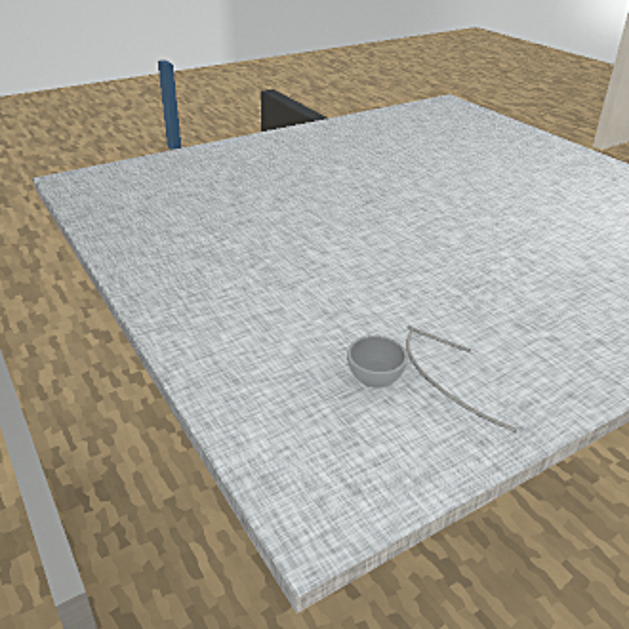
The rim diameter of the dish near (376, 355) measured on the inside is 2.8 inches.
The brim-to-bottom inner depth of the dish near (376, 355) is 1.3 inches.
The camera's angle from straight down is 54 degrees.
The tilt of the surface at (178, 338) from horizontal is 0 degrees.
